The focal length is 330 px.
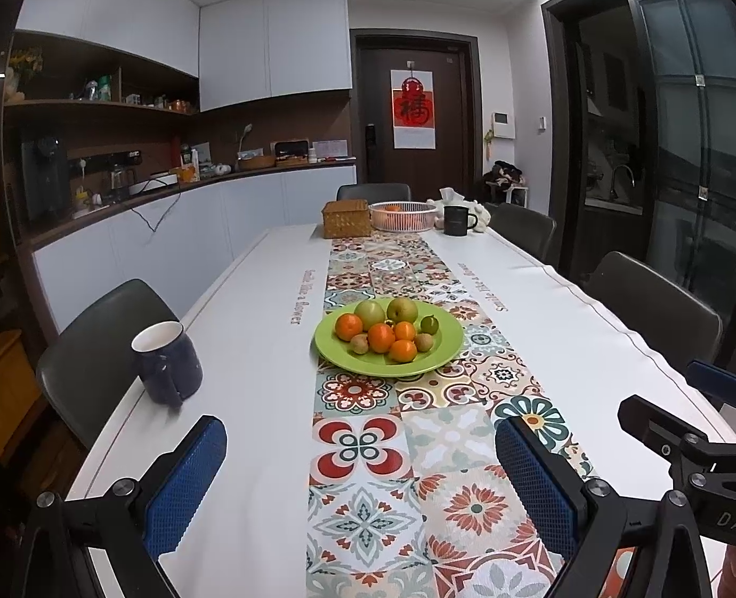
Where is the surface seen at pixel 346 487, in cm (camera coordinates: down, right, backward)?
(17.0, -1.9, -26.0)

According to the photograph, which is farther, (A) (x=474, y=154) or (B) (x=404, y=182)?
(B) (x=404, y=182)

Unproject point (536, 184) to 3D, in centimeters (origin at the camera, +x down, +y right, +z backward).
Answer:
(-81.0, 115.9, -195.1)

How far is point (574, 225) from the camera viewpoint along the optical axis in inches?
70.51

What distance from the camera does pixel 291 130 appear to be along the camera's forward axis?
6.781 feet

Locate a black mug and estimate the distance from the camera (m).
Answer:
(458,220), 1.045 m

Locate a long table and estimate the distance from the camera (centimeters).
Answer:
[237, 369], 43.4 centimeters

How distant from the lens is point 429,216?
1.137m

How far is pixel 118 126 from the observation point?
1234mm

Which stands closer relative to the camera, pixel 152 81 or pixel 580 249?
pixel 152 81

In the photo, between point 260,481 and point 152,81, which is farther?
point 152,81

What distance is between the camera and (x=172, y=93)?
5.387ft

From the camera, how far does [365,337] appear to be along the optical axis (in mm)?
445

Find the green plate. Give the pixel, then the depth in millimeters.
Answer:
(445, 345), 446 millimeters

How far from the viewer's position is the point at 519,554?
18.1 centimetres

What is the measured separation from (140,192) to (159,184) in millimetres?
97

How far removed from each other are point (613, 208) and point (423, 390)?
238.3 cm

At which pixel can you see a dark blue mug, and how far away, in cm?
(165, 361), 33.5 cm

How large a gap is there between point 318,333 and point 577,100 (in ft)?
7.033

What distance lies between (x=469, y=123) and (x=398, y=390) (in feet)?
8.152

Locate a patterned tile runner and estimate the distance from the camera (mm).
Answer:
(365, 497), 251 mm

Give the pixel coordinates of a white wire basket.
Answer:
(402, 215)

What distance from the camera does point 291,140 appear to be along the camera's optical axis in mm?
2081
